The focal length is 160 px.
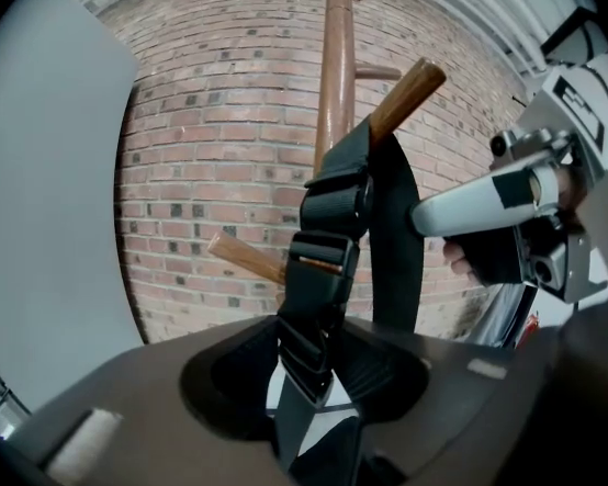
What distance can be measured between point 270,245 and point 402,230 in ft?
1.375

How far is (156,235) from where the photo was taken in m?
0.438

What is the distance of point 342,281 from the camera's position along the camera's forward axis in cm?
7.8

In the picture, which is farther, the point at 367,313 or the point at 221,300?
the point at 367,313

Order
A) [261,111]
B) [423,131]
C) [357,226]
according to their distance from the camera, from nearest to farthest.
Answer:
[357,226] → [261,111] → [423,131]

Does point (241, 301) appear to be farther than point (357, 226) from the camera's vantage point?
Yes

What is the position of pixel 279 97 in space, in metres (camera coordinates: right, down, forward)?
(-0.073, -0.423, 0.380)

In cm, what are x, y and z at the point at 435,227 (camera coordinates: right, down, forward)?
(7.8, -0.9, 8.3)

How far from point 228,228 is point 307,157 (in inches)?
12.13

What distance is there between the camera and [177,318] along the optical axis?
0.516 meters

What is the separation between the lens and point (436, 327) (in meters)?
0.661

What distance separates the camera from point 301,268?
0.095 metres

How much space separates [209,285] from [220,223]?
0.707 feet

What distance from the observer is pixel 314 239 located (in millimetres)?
93

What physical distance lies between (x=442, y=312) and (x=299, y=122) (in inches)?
39.69

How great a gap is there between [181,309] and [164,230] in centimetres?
29.5

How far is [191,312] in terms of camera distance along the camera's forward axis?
20.22 inches

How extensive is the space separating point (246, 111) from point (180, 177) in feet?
0.900

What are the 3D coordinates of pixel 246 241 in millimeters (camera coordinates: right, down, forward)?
(-171, -3, 475)

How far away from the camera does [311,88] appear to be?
1.247 feet

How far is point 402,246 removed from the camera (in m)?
0.099

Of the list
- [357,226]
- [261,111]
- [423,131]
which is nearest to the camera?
[357,226]
